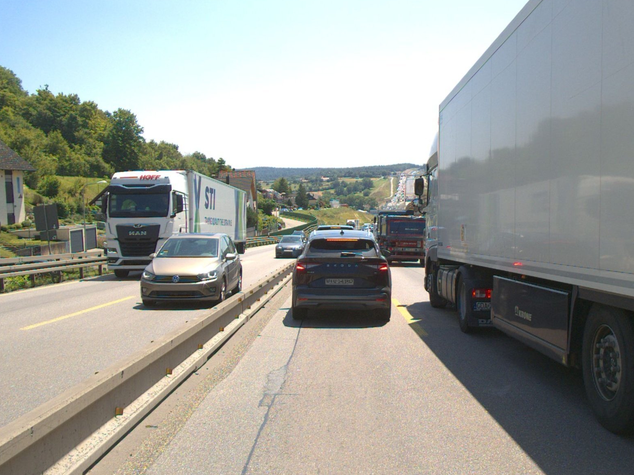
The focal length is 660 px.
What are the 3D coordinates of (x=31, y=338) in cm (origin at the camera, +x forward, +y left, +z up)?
(1018, 434, -146)

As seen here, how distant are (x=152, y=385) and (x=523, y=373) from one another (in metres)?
4.08

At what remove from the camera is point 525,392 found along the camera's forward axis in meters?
6.51

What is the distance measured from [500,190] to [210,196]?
22.7 m

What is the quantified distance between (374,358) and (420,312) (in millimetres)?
5013

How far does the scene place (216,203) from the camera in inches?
1227

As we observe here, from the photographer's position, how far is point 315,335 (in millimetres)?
10136

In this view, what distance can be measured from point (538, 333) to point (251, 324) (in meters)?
5.64

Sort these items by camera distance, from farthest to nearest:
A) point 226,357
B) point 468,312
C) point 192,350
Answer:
1. point 468,312
2. point 226,357
3. point 192,350

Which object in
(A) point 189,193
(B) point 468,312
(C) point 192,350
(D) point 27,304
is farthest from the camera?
(A) point 189,193

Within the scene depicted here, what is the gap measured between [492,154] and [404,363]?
2.94m

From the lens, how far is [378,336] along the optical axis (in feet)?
32.9

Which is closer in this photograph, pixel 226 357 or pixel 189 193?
pixel 226 357

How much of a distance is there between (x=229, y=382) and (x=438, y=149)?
26.6 feet

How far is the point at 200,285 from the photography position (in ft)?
48.9

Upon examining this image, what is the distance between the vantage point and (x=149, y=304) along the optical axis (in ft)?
49.0

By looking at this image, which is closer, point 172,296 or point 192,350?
point 192,350

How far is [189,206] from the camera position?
26434mm

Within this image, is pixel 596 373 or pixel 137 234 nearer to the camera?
pixel 596 373

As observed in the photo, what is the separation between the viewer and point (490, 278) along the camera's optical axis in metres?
9.86

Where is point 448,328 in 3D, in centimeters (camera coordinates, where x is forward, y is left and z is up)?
(1092, -220, -145)

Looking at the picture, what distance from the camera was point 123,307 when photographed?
14.4 m

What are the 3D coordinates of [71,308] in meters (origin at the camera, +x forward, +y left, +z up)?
(14.30, 5.27, -1.45)
